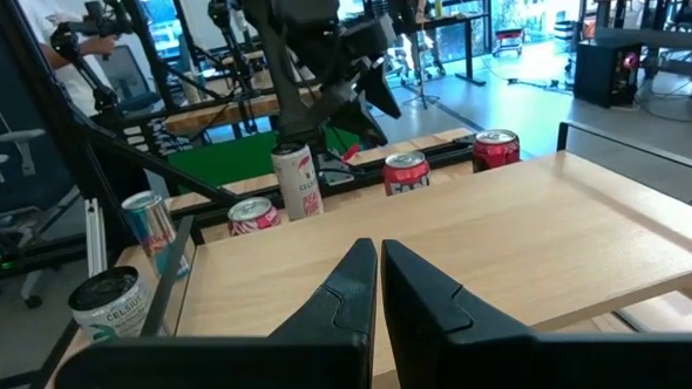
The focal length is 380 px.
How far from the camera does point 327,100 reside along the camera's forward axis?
426 millimetres

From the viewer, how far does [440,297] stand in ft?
0.23

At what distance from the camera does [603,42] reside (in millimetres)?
3193

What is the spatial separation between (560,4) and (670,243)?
17.179 feet

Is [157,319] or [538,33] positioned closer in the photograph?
[157,319]

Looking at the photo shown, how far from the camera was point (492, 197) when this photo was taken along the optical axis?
1.173 ft

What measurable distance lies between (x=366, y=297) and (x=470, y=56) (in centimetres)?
518.6

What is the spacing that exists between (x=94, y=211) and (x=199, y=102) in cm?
140.6

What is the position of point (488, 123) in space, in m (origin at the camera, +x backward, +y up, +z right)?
(-3.360, 0.625, 1.256)

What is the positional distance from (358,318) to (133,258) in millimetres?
714

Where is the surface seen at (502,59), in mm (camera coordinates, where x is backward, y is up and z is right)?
(-4960, 1767, 2043)

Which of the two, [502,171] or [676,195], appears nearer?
[502,171]

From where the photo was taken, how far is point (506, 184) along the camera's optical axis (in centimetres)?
37.3

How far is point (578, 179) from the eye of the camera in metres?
0.36

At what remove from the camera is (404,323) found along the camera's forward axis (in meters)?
0.08

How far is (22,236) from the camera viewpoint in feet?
7.40

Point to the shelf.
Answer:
(538, 237)

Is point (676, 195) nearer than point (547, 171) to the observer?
No
